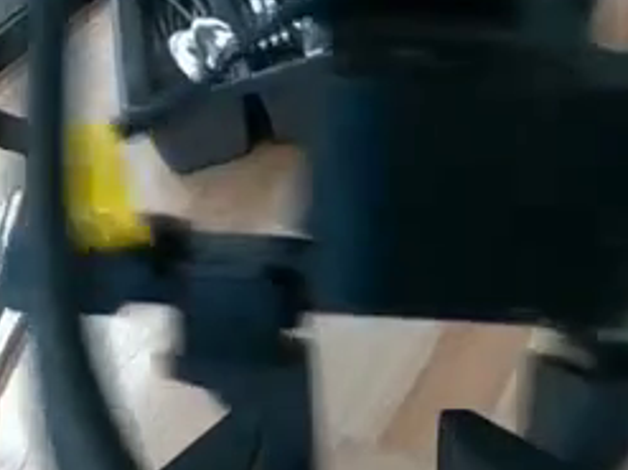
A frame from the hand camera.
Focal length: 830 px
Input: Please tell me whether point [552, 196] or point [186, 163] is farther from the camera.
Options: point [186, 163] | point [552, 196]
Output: point [186, 163]
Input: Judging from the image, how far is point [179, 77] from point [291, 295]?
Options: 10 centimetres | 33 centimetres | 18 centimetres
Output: 33 centimetres
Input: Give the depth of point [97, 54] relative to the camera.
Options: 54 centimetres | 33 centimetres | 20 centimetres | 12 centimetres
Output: 54 centimetres
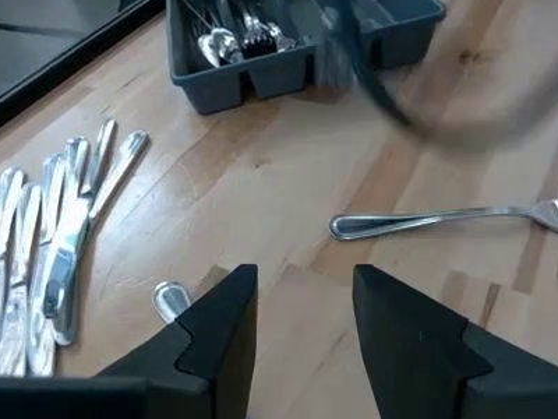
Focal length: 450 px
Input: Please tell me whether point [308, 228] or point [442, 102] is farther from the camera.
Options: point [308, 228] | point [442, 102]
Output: point [442, 102]
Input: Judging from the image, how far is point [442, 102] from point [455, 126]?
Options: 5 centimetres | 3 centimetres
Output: 3 centimetres
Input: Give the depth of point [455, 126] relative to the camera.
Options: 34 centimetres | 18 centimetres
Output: 34 centimetres
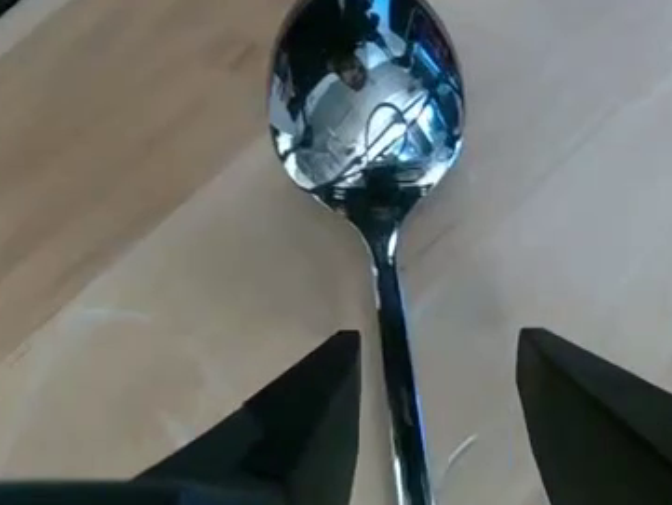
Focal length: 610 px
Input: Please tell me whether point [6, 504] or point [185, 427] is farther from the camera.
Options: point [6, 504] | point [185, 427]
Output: point [185, 427]
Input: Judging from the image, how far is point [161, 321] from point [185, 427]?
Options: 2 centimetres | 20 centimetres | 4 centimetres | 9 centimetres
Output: 2 centimetres
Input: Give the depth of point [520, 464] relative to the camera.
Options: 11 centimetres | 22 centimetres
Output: 11 centimetres
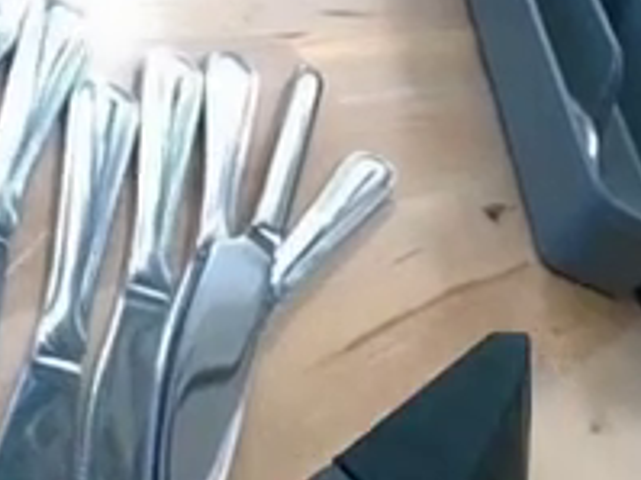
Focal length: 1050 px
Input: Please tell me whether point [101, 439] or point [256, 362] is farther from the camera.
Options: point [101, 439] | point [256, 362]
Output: point [256, 362]
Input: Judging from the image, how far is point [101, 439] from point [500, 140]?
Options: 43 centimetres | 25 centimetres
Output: 25 centimetres
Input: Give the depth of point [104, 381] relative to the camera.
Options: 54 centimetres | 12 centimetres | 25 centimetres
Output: 25 centimetres
